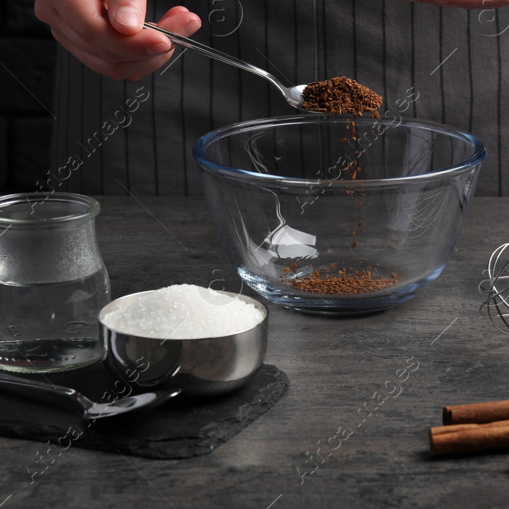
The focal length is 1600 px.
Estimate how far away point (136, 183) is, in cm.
130.6
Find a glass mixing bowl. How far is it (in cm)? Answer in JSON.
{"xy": [338, 204], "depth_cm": 96.4}
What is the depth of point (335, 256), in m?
1.001
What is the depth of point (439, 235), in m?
0.978
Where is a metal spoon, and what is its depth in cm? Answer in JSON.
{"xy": [56, 389], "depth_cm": 84.7}
